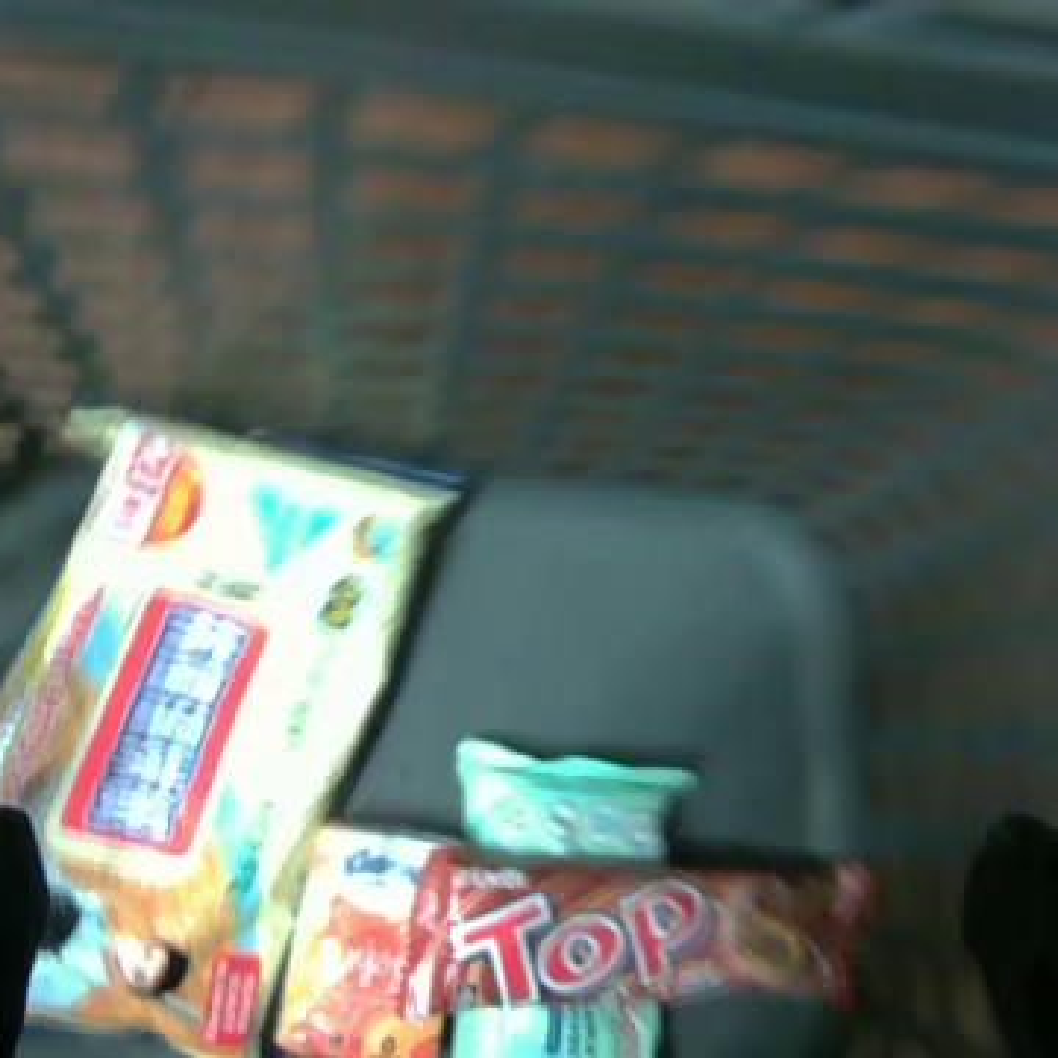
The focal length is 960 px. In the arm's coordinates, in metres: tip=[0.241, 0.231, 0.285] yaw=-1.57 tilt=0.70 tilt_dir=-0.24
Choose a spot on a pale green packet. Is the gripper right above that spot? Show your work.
Pale green packet: at (574, 806)
Spot straight below the gripper: (349, 777)
Offset right in the picture ≈ 0.081 m
Offset up in the picture ≈ -0.010 m
Picture right, in the arm's axes = (cos(yaw), sin(yaw)) = (cos(-1.57), sin(-1.57)) = (0.001, -1.000)
Picture up, in the arm's axes = (-sin(yaw), cos(yaw)) = (1.000, 0.001)
Move = offset right × picture right + offset up × picture up = 0.081 × (0.001, -1.000) + (-0.010) × (1.000, 0.001) = (-0.010, -0.081) m
Goal = tip + move = (0.241, 0.231) + (-0.010, -0.081) = (0.231, 0.150) m
Length of the move = √((-0.010)² + (-0.081)²) = 0.082 m
Lined up (within 0.02 m)? 0.082 ≥ 0.02, so no
